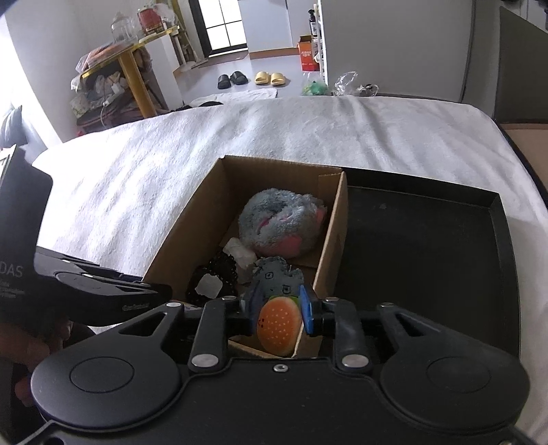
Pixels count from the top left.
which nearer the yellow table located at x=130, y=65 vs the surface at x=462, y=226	The surface at x=462, y=226
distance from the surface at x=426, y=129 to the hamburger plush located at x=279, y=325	0.444 m
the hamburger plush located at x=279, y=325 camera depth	0.199 m
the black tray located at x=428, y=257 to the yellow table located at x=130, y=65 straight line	1.216 m
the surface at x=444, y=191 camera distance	0.290 m
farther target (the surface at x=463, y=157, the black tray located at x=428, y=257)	The surface at x=463, y=157
